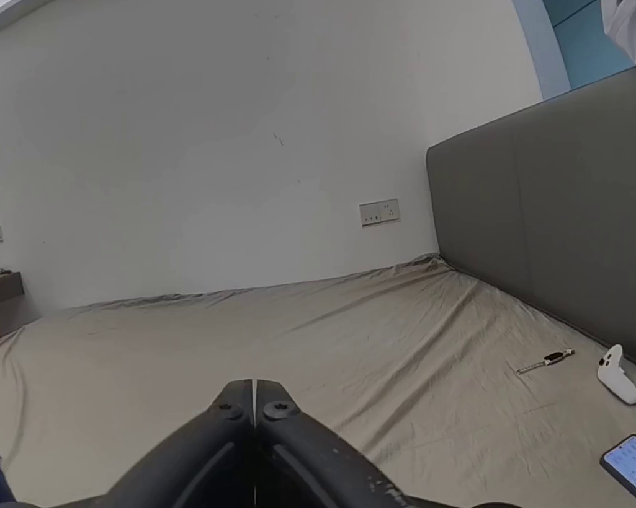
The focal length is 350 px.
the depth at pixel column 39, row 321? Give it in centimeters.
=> 135.4 centimeters
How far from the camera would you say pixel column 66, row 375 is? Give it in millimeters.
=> 776 millimeters
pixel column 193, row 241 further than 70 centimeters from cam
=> yes
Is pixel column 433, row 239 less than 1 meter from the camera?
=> no
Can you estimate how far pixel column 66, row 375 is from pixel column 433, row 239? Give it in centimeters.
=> 152.1 centimeters
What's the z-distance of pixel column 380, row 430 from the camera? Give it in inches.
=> 20.4 inches
